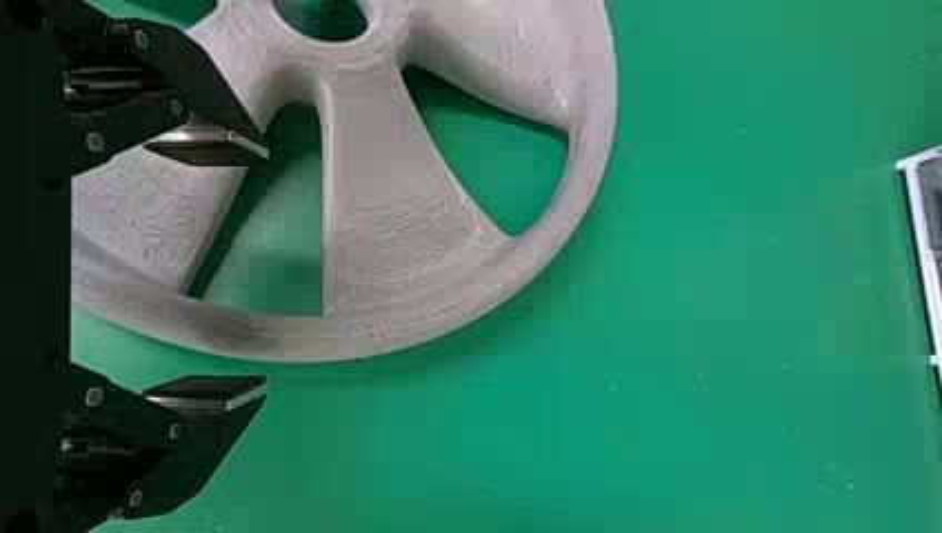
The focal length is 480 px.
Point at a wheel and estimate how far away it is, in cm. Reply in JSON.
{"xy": [427, 267], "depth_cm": 21.6}
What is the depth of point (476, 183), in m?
0.249
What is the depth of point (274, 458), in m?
0.194
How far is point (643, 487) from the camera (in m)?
0.252
